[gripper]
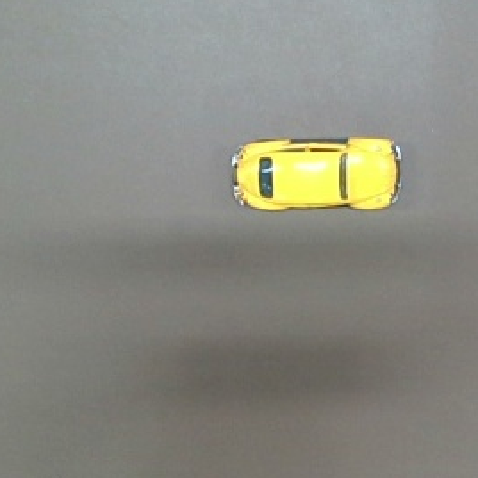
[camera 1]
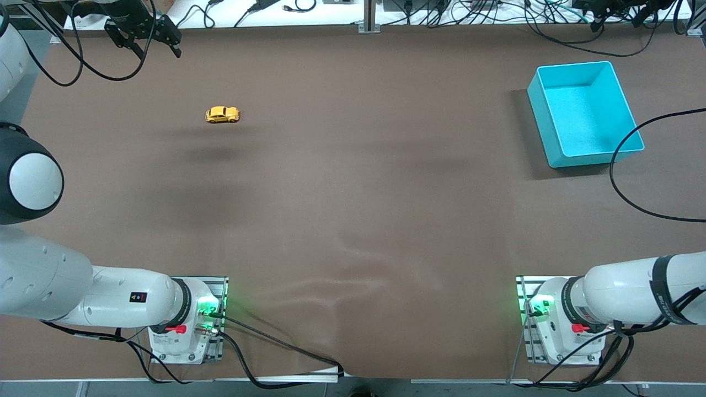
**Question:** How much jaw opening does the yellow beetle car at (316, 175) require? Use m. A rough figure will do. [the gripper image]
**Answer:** 0.04 meters, roughly.

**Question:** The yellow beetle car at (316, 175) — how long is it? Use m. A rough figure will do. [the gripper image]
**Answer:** Roughly 0.11 meters.

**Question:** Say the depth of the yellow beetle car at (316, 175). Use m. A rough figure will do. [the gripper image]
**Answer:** It's about 0.43 meters away.

